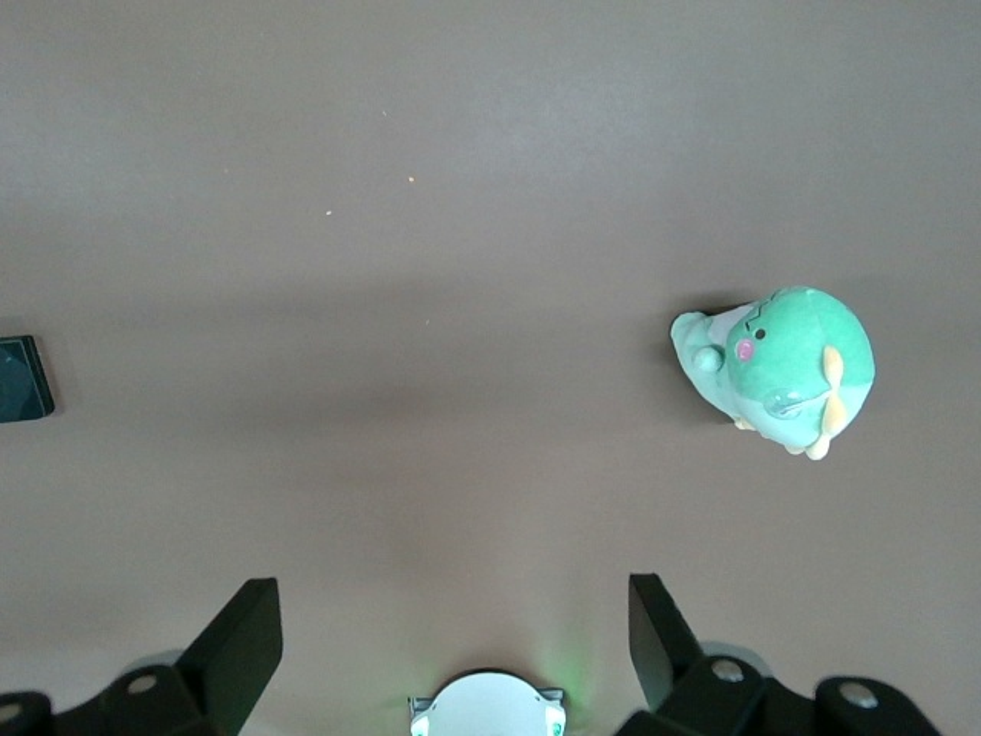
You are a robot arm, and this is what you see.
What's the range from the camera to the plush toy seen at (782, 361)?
approximately 43 centimetres
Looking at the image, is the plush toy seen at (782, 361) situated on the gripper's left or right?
right
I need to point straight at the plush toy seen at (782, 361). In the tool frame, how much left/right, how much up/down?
right 22 centimetres and up 4 centimetres
